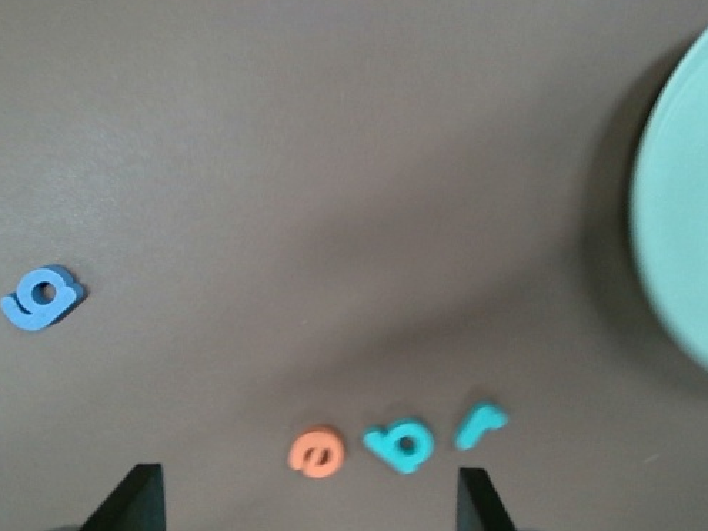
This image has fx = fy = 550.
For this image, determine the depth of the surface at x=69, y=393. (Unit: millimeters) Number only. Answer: 271
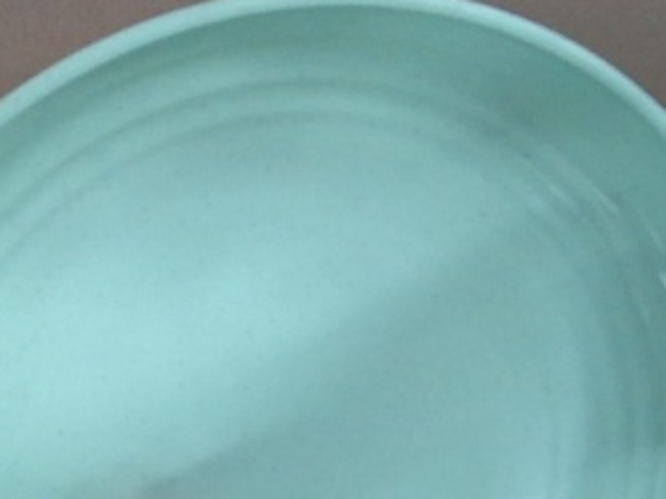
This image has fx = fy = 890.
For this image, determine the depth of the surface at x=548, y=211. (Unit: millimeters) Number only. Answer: 185
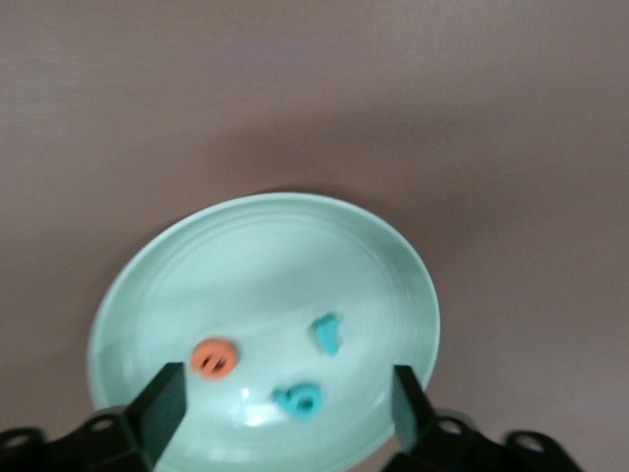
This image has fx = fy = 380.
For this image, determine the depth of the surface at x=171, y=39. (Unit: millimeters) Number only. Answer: 182
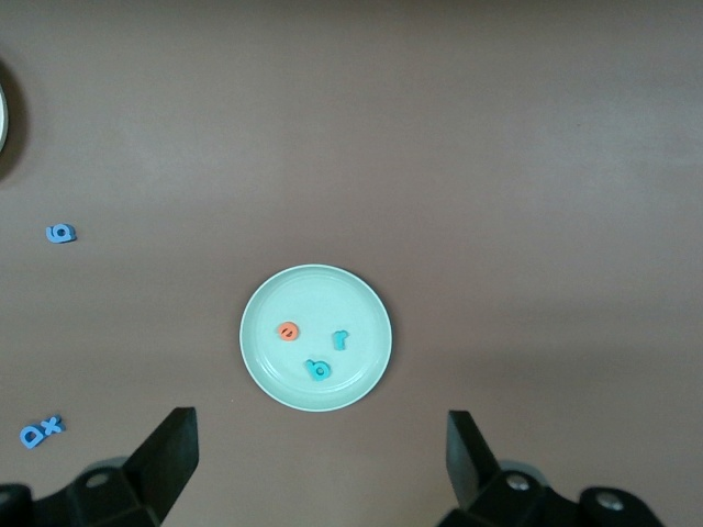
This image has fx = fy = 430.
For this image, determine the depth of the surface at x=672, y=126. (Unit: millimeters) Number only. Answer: 524
